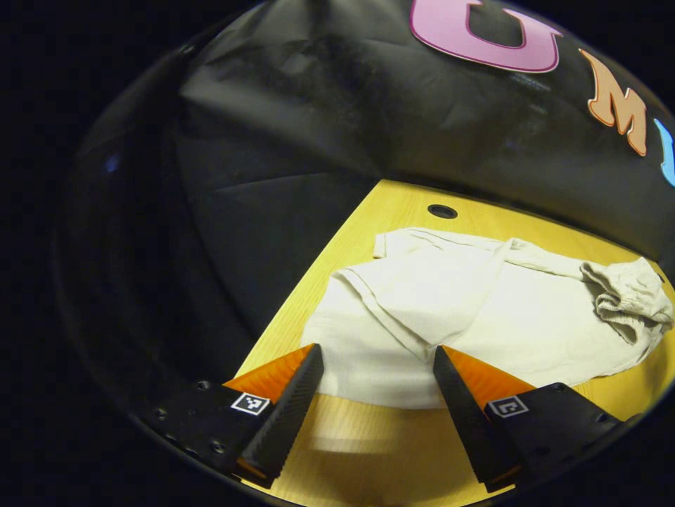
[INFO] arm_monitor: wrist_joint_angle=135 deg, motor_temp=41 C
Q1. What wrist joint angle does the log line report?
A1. The log line reports a wrist joint angle of 135 degrees.

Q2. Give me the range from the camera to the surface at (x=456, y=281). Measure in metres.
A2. 0.190

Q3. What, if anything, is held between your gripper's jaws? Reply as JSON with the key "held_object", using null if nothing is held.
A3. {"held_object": null}

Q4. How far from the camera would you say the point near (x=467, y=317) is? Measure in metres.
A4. 0.156

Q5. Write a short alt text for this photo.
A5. A gripper's two jaws reach toward a pale garment lying on a light wooden table, with black sheeting behind it.

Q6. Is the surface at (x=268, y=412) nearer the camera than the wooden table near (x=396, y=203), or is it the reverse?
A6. surface at (x=268, y=412)

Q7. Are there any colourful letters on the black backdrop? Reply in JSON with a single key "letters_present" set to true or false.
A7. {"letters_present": true}

